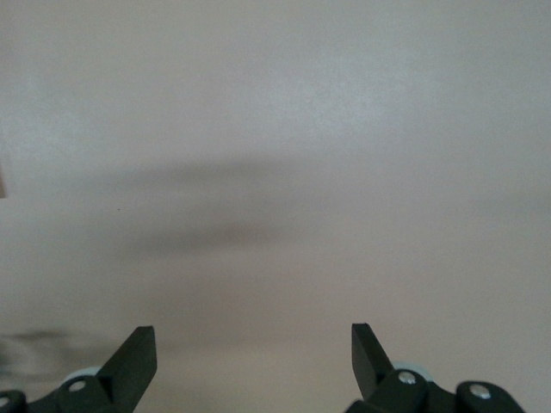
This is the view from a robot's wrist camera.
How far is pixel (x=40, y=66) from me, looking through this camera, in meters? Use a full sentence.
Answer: Looking through the camera, pixel (x=40, y=66) is about 0.484m away.
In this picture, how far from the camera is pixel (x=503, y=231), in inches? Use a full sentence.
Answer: Looking through the camera, pixel (x=503, y=231) is about 21.0in away.
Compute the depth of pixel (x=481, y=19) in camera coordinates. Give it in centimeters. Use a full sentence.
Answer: The camera is separated from pixel (x=481, y=19) by 46.2cm.
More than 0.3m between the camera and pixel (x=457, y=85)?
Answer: yes
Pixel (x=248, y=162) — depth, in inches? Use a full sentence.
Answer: The depth of pixel (x=248, y=162) is 20.2in.
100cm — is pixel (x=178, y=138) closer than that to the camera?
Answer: yes
